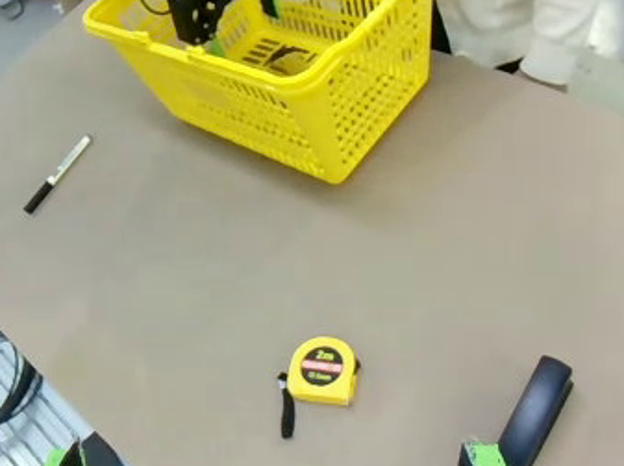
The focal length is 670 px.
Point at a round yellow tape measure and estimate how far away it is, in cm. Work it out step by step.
Position in the image: (324, 365)
Opposite edges: (284, 397), (355, 357)
Size in pixels = sqrt((355 - 284)^2 + (397 - 357)^2) = 81 px
Physical size ≈ 7.4 cm
Distance = focal length * physical size / size in pixels = 670 * 7.4 / 81 = 61.2 cm
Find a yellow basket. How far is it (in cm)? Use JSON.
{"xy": [308, 85], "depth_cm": 55.0}
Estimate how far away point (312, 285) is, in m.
0.66
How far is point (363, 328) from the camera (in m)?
0.62
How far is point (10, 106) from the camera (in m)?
1.04
